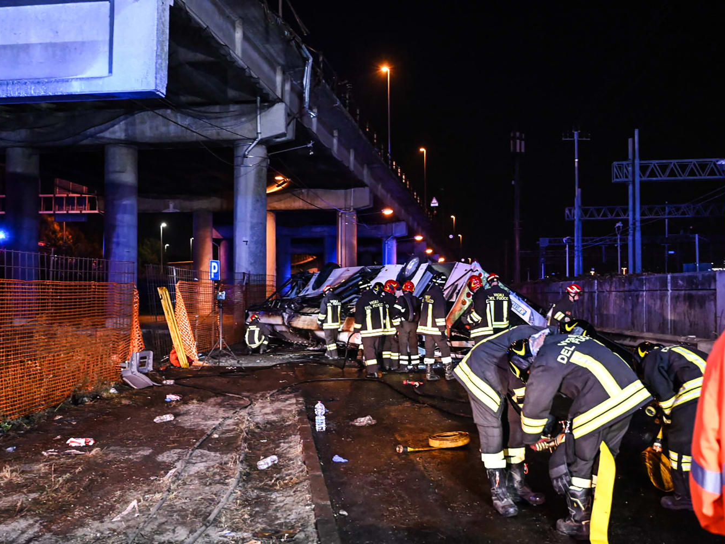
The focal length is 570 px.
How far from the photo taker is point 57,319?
8911 mm

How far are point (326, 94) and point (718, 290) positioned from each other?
1446 centimetres

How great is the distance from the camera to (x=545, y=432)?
466 cm

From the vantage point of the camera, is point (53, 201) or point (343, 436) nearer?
point (343, 436)

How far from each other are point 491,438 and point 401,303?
7.14 m

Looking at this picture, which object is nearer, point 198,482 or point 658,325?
point 198,482

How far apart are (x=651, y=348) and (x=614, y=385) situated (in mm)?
1258

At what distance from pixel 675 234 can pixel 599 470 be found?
6184 cm

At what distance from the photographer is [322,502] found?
4640 mm

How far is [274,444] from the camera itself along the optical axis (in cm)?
667

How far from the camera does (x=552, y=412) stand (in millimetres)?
8025

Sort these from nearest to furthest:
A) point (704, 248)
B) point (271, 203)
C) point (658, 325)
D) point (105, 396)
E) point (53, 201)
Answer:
1. point (105, 396)
2. point (658, 325)
3. point (271, 203)
4. point (53, 201)
5. point (704, 248)

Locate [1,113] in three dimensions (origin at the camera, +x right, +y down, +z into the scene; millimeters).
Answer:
(-12794, -5614, 20212)

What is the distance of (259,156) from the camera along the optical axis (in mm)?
20561

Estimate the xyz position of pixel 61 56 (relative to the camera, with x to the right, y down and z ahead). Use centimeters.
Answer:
(-487, -348, 924)

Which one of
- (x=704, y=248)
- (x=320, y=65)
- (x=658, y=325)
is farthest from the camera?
(x=704, y=248)

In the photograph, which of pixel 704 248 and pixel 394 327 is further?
pixel 704 248

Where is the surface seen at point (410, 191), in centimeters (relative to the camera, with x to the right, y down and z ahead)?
(338, -561, 3994)

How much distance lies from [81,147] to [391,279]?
14.9m

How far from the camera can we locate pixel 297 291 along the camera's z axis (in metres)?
18.5

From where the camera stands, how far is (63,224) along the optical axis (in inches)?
1663

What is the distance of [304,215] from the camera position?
38.2m

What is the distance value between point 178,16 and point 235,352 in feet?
27.9
